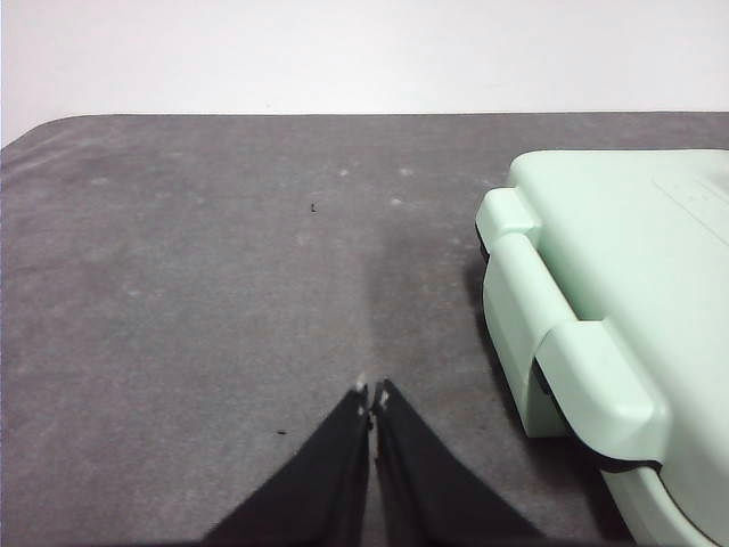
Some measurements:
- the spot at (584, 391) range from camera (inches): 7.0
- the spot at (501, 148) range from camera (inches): 23.0
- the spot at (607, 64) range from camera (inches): 26.4
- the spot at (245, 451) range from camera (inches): 9.5
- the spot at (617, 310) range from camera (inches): 7.9
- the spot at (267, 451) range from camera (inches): 9.5
